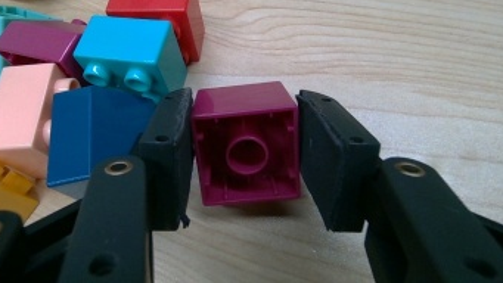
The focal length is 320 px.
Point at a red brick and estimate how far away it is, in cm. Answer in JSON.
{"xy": [158, 2], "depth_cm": 11.9}
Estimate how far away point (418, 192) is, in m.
0.061
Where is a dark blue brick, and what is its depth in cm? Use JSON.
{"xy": [92, 134], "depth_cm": 9.5}
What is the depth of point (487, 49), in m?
0.130
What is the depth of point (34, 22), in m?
0.124
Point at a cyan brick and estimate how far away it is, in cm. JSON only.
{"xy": [129, 55], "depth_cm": 10.8}
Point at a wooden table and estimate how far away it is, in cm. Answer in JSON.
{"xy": [422, 24], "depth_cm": 14.0}
